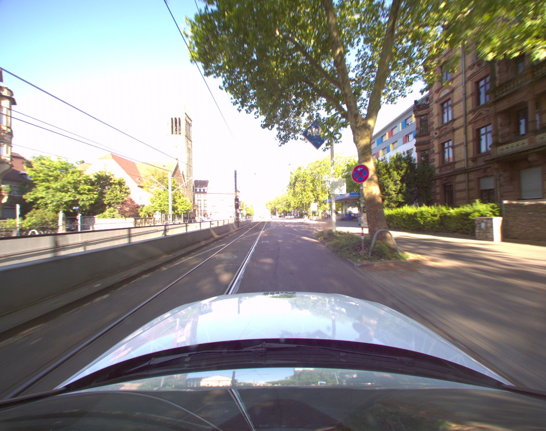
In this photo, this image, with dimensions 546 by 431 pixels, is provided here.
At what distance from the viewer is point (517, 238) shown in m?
8.35

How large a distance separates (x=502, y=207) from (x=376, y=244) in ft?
22.4

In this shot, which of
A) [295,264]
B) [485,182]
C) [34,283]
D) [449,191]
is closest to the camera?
[34,283]

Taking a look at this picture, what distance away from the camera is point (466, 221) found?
33.4 ft

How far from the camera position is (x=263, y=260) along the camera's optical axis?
7.21 m

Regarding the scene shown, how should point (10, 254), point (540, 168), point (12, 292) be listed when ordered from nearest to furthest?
point (12, 292) < point (10, 254) < point (540, 168)

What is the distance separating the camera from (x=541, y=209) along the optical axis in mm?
7592

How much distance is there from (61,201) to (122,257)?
22.2m

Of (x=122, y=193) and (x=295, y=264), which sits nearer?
(x=295, y=264)

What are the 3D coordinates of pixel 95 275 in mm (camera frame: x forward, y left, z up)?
(4499, 3993, -1335)

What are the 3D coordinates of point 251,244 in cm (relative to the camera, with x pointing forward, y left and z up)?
(1144, 140, -165)

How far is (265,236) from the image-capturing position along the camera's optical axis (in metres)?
15.6

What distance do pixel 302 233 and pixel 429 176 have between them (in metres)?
10.9

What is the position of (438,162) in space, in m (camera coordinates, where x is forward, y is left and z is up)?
(18.79, -14.82, 4.72)

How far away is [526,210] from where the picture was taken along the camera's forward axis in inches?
318

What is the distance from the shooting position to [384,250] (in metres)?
6.62

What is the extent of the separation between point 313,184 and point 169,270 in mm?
64783

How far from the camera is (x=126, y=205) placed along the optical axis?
140ft

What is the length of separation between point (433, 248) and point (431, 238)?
3510 mm

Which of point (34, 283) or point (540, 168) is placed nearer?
point (34, 283)

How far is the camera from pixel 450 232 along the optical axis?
1125 centimetres

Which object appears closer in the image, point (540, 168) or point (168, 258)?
point (168, 258)

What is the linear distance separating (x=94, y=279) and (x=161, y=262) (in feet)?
6.64
